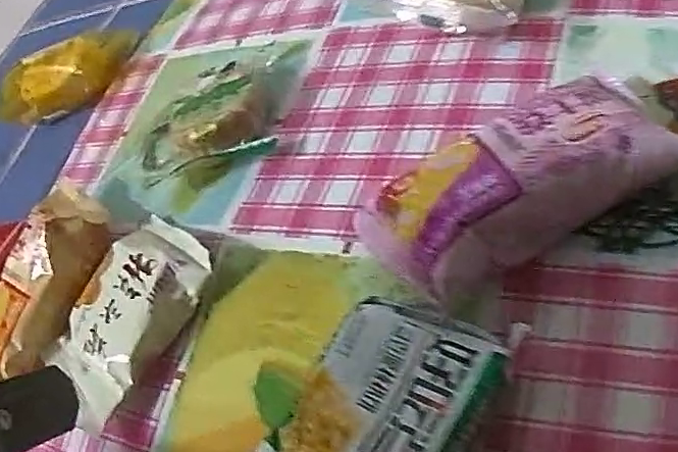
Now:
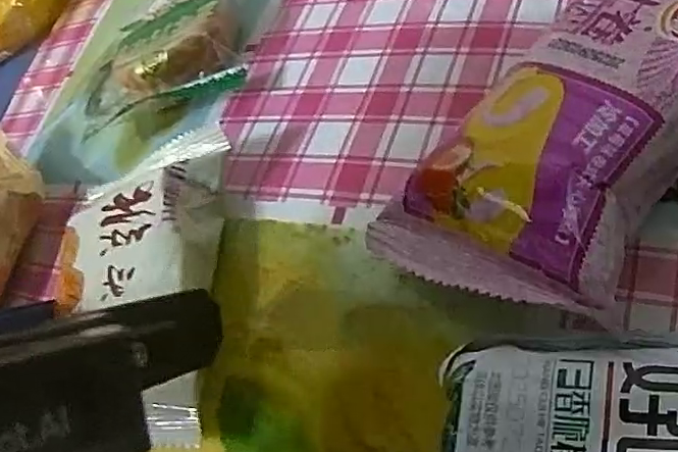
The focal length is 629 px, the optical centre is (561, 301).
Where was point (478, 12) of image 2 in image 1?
[452, 96]
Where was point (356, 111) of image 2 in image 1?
[360, 172]
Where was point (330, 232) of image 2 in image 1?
[341, 259]
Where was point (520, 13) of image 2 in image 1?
[482, 97]
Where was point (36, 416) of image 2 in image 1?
on the gripper
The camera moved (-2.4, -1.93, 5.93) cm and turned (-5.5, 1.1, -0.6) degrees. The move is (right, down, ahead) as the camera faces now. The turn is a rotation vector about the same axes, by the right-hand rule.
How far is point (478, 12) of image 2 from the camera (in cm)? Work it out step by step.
Same point in image 1: (452, 96)
Lens distortion: too large to triangulate
Estimated depth ≈ 18.3 cm
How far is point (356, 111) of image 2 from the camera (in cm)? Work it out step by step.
Same point in image 1: (360, 172)
Lens distortion: too large to triangulate
Estimated depth ≈ 17.4 cm
